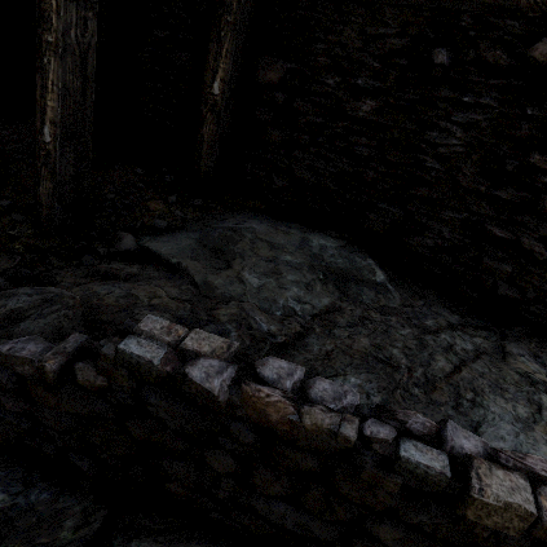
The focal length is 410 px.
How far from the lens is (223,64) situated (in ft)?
15.1

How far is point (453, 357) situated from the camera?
334 centimetres

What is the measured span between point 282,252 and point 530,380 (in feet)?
7.63

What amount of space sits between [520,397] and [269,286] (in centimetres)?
208

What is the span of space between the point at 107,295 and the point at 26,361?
1368 millimetres

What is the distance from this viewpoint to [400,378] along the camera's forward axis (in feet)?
9.86

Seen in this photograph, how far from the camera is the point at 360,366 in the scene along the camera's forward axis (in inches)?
119

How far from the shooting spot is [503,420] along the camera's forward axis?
9.26 feet

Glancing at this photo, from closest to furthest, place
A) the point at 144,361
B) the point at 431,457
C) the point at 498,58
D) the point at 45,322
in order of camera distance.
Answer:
the point at 431,457, the point at 144,361, the point at 45,322, the point at 498,58

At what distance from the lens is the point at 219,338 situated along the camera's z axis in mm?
1773

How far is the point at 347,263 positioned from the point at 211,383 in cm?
284

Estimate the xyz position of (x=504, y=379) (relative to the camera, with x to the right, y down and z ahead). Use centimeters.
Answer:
(179, 81, 325)

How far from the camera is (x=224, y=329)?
2.98 m

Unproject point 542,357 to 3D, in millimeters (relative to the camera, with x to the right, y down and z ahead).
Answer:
(2333, 720, 3639)

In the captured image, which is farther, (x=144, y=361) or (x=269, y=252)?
(x=269, y=252)

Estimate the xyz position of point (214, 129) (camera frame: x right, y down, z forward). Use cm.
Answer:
(-72, -174, 492)

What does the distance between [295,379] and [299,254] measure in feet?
8.43

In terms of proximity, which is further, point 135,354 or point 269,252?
point 269,252

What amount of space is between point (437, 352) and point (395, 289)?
92 centimetres

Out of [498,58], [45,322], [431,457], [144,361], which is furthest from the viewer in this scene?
[498,58]

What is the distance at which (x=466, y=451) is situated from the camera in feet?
4.99

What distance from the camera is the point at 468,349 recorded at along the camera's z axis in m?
3.51

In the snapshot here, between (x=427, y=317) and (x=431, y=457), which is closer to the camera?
(x=431, y=457)
